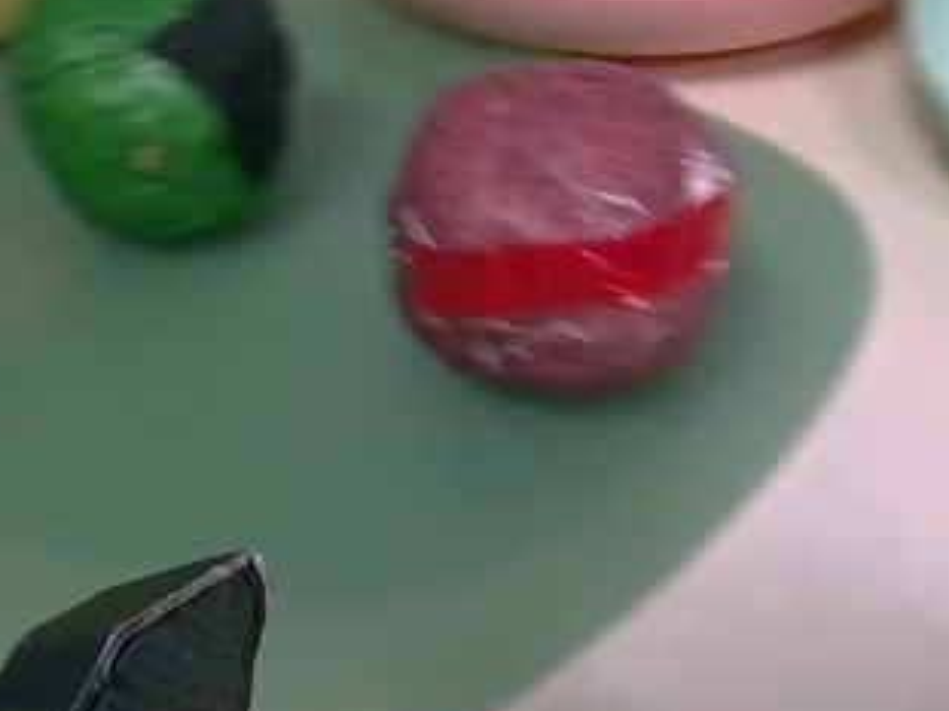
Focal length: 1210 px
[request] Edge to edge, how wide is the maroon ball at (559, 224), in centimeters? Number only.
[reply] 5.7
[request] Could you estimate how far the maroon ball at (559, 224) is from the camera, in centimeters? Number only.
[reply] 19.1
